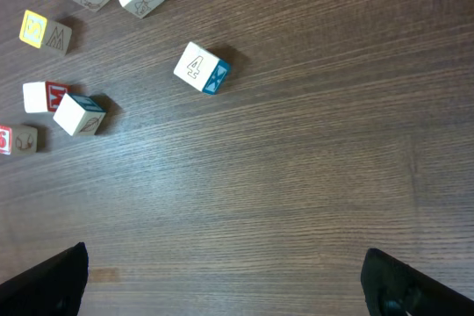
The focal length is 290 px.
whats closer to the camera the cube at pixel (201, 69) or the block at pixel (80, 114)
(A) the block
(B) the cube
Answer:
B
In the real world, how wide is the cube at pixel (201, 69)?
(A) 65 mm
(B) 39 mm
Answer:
B
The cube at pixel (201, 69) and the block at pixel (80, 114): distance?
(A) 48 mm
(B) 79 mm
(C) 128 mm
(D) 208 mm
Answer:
C
